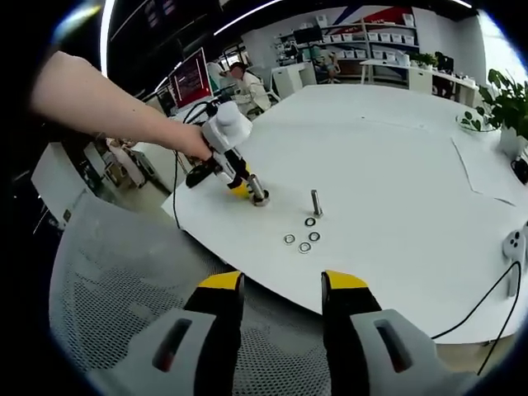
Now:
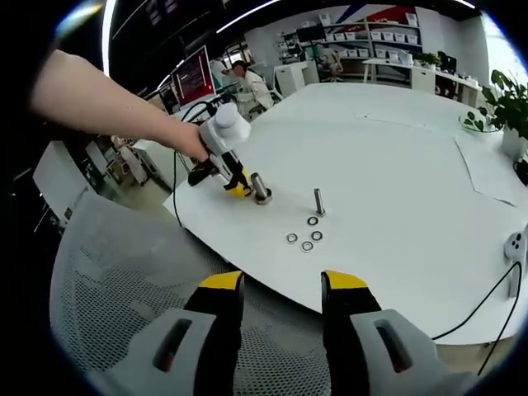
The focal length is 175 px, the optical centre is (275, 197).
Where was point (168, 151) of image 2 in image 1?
[167, 153]
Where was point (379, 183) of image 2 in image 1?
[376, 183]
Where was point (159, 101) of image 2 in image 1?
[157, 103]
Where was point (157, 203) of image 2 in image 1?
[155, 205]
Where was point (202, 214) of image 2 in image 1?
[200, 216]
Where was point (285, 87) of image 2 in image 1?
[282, 89]
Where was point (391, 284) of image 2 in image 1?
[389, 283]
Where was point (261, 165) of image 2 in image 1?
[259, 166]
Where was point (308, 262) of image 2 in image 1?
[305, 263]
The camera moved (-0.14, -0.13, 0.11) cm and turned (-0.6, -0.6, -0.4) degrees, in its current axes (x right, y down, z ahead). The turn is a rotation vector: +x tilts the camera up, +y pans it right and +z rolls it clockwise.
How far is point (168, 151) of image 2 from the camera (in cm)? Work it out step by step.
In image 1: (167, 153)
Lens distortion: too large to triangulate
Estimated depth ≈ 176.1 cm
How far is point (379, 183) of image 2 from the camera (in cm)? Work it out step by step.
In image 1: (376, 183)
Lens distortion: too large to triangulate
Estimated depth ≈ 30.6 cm
